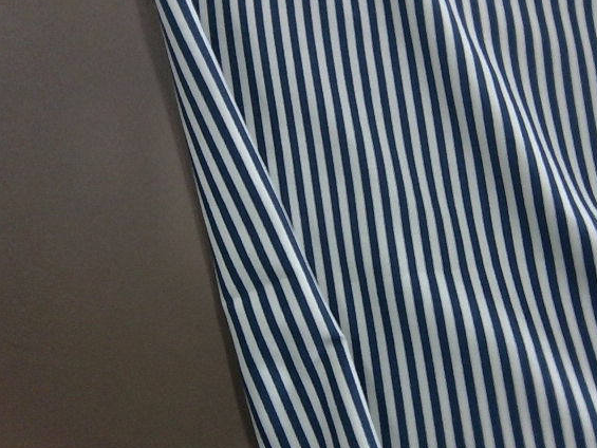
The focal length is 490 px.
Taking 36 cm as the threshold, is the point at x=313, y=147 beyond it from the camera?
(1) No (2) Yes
(1)
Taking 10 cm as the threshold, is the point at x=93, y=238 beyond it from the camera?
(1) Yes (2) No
(1)
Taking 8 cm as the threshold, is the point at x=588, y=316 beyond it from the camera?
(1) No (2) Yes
(2)
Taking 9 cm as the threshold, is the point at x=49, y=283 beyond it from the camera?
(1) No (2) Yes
(2)
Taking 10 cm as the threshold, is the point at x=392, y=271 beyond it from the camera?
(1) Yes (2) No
(1)
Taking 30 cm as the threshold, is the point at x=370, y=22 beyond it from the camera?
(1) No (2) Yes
(1)
